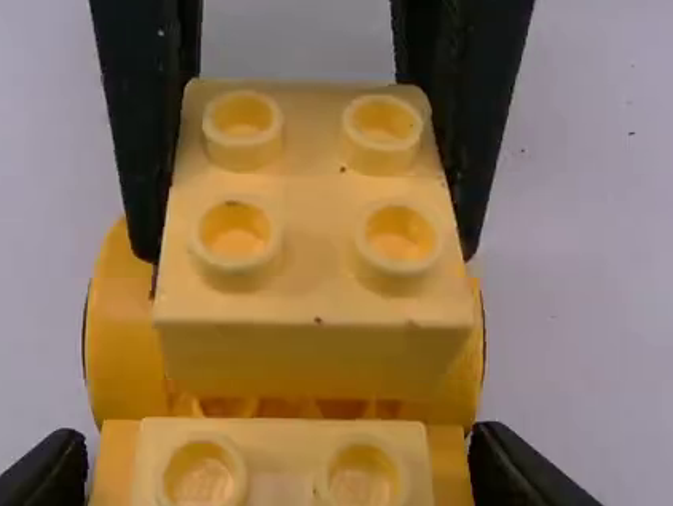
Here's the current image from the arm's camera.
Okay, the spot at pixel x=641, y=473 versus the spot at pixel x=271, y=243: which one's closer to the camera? The spot at pixel x=271, y=243.
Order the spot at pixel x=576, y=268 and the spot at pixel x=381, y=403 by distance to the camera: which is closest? The spot at pixel x=381, y=403.
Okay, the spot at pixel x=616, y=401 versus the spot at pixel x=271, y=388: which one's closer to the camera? The spot at pixel x=271, y=388.
